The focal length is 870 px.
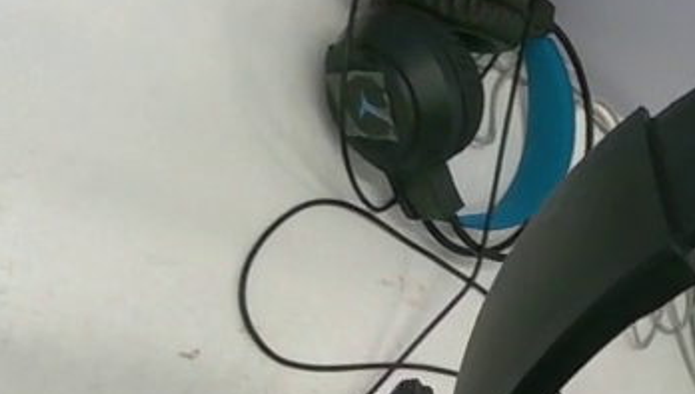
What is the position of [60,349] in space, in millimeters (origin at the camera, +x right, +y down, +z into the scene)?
(-143, 78, 461)

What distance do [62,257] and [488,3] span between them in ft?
0.919

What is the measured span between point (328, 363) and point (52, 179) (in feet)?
0.618

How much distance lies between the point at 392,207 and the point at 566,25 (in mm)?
195

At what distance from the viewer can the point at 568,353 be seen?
0.264 feet

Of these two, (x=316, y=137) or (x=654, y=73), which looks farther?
(x=654, y=73)

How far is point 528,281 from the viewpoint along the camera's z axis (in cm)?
9.0

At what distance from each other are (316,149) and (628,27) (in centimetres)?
24.4

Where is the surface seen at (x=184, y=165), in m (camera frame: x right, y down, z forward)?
(-0.089, -0.016, 0.513)

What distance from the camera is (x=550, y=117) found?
63.3cm

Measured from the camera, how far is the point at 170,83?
1.695ft

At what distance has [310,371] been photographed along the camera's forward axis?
1.749 feet

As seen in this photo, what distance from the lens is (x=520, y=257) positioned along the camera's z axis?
96 millimetres

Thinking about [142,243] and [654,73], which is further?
[654,73]

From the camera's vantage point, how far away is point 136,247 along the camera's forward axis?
0.490m

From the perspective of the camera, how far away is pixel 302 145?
1.827ft

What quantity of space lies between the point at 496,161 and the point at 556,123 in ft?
0.170

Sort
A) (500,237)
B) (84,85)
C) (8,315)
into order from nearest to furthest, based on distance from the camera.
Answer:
(8,315) < (84,85) < (500,237)

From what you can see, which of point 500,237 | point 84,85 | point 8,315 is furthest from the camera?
point 500,237

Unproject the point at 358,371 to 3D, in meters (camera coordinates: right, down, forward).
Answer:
(0.008, 0.111, 0.552)

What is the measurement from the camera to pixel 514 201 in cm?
62.1

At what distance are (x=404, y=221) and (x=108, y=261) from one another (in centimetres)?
19.7
